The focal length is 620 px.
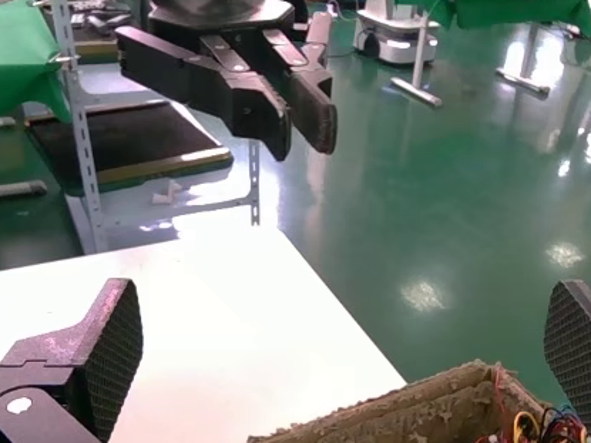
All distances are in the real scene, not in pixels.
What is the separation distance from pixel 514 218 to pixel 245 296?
202.4 centimetres

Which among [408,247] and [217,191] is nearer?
[217,191]

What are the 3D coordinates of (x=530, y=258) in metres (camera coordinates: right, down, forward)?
(0.931, 0.149, 2.443)

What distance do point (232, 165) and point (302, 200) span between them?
0.83 m

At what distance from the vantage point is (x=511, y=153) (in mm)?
3308

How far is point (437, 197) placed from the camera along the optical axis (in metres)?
2.87

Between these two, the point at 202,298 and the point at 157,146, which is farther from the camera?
the point at 157,146

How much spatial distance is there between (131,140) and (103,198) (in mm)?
337

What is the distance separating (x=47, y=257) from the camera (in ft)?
7.32

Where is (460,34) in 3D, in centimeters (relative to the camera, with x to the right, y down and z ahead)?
(140.0, -157.2, 533.3)

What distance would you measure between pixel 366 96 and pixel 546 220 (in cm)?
166.9

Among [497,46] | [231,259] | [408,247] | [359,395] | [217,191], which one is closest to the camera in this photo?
[359,395]

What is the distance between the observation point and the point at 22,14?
5.667 ft

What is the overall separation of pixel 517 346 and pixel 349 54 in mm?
3284

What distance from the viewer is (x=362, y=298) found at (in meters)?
2.20

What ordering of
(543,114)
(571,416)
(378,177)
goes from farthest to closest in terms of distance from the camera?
(543,114) > (378,177) > (571,416)

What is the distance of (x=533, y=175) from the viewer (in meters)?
3.09

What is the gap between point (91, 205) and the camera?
170.1cm

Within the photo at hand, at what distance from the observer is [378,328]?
6.764ft

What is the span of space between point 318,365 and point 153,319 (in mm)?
262

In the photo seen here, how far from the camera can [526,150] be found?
3337mm

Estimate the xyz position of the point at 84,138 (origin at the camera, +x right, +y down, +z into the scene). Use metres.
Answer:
(-0.557, -0.217, 1.664)
